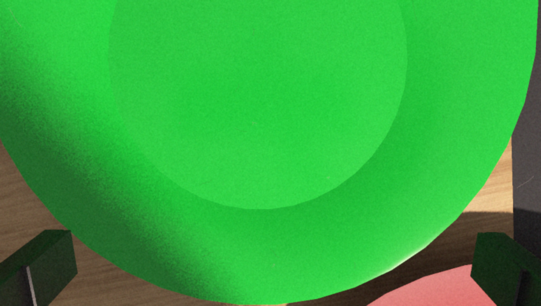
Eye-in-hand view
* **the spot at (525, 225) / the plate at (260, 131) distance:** 5.9 in
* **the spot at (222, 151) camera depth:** 6.4 in
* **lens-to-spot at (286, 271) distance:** 6.9 in
